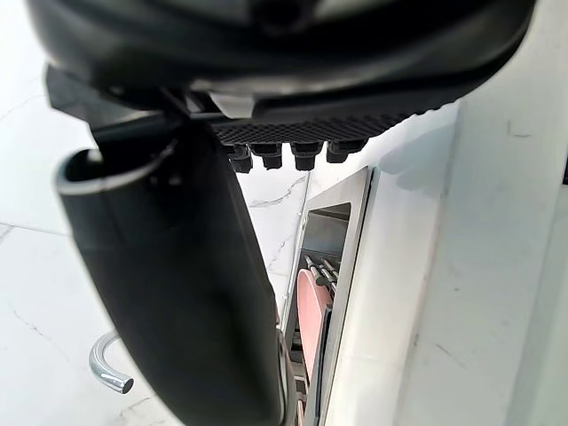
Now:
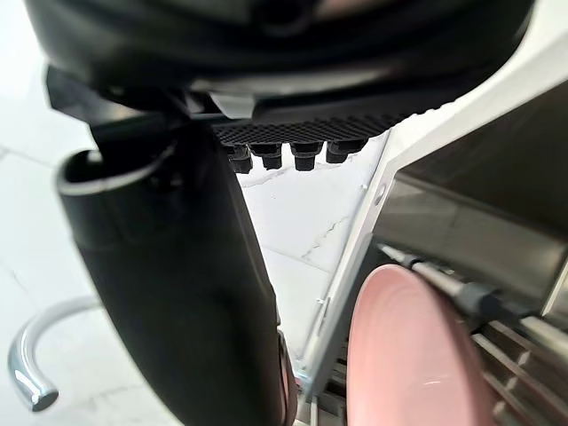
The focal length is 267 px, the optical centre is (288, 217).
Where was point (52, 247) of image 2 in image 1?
hidden
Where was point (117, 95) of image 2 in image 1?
on the gripper
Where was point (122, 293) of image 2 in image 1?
on the gripper
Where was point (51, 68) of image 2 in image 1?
on the gripper
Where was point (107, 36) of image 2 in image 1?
on the gripper
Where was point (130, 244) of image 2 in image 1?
on the gripper
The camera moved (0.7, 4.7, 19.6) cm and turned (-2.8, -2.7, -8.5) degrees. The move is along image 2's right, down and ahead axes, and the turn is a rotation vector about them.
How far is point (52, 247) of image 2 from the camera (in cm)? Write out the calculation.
Match in image 1: hidden, so can't triangulate
Depth ≈ 47.1 cm
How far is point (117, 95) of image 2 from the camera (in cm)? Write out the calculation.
Match in image 1: it moves with the camera, so can't triangulate
Depth ≈ 4.7 cm
